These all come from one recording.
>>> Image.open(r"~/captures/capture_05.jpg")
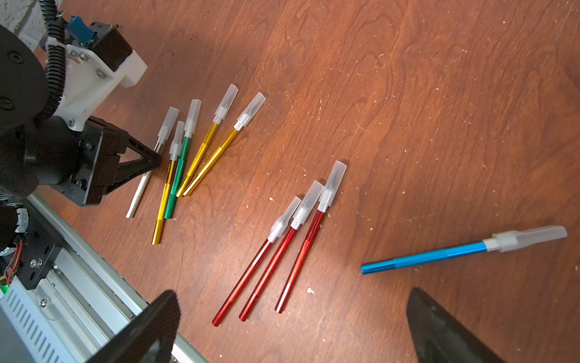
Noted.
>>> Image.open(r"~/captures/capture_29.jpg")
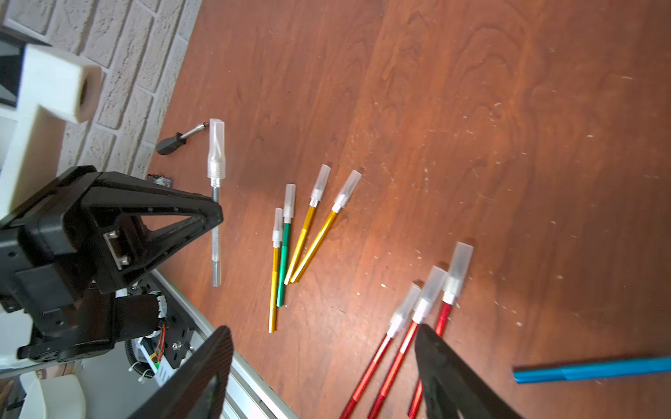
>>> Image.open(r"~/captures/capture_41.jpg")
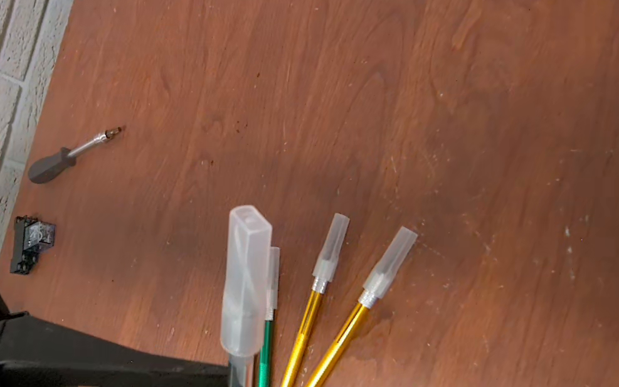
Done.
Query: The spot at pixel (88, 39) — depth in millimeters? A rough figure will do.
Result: Around 522 millimetres
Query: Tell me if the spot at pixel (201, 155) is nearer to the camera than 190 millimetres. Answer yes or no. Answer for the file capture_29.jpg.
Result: No
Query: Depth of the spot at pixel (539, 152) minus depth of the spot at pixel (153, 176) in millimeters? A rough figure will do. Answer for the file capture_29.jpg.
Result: Around -316 millimetres
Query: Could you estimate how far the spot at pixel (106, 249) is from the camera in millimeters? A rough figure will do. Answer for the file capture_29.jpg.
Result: Around 159 millimetres
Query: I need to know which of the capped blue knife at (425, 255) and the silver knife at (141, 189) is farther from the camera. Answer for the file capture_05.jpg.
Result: The silver knife
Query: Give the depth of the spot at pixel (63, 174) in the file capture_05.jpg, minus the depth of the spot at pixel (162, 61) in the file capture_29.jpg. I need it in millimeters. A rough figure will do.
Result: -371 millimetres
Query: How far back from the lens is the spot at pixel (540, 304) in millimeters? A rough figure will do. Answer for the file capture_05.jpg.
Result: Around 171 millimetres
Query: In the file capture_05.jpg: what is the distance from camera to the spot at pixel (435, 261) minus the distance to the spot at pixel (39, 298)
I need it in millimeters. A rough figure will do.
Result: Around -123 millimetres
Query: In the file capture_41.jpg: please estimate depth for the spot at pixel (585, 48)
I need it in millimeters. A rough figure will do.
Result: Around 247 millimetres
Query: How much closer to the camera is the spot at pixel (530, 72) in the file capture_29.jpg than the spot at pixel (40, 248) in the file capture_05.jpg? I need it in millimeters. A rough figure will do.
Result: 132 millimetres
